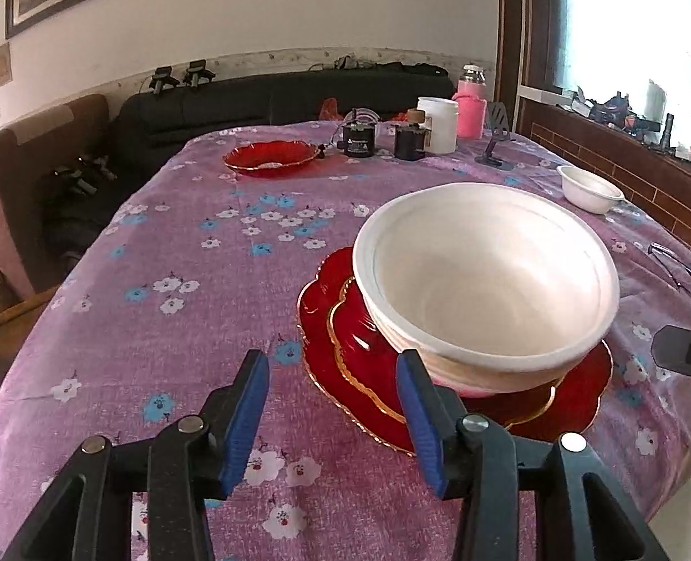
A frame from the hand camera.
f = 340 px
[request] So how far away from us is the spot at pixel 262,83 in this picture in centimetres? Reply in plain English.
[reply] Seen from the camera, the spot at pixel 262,83 lies at a depth of 144.7 cm.
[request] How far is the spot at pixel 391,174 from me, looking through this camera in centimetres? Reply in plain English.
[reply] From the lens, the spot at pixel 391,174 is about 51.4 cm away.
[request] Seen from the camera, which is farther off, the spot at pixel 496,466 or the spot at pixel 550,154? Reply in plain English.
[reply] Between the spot at pixel 496,466 and the spot at pixel 550,154, the one lying at greater depth is the spot at pixel 550,154.
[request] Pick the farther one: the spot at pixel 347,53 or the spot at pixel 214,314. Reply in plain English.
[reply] Of the spot at pixel 347,53 and the spot at pixel 214,314, the camera is farther from the spot at pixel 347,53.
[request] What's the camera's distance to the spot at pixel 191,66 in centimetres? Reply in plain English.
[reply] The depth of the spot at pixel 191,66 is 137.0 cm.
